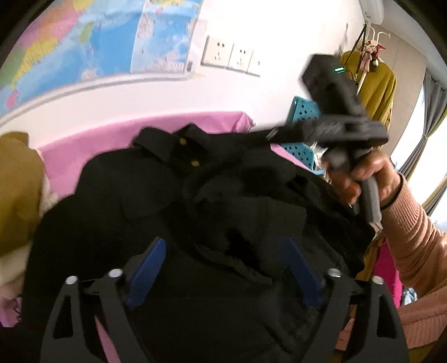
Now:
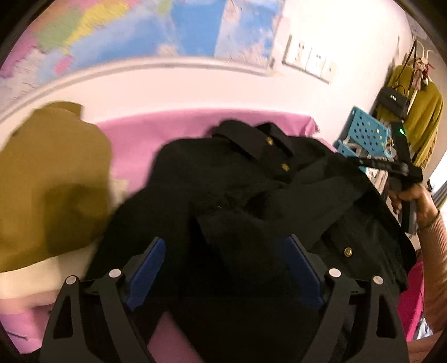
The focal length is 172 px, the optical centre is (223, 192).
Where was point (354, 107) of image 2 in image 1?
[295, 97]
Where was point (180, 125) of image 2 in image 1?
[106, 140]
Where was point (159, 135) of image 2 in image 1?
[89, 151]
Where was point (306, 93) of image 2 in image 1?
[232, 89]
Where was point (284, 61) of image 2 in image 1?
[203, 62]
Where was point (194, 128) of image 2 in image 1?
[121, 140]
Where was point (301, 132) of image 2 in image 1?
[232, 128]
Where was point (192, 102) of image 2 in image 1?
[115, 117]
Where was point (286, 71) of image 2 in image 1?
[206, 72]
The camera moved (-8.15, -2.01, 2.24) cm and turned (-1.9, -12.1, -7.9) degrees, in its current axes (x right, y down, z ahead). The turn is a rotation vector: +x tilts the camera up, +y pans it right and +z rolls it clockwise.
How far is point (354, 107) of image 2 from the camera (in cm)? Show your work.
Same point in image 1: (295, 97)
Lens distortion: too large to triangulate
Depth ≈ 57.8 cm
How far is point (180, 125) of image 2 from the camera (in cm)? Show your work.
Same point in image 1: (106, 140)
Lens distortion: too large to triangulate
Depth ≈ 31.2 cm
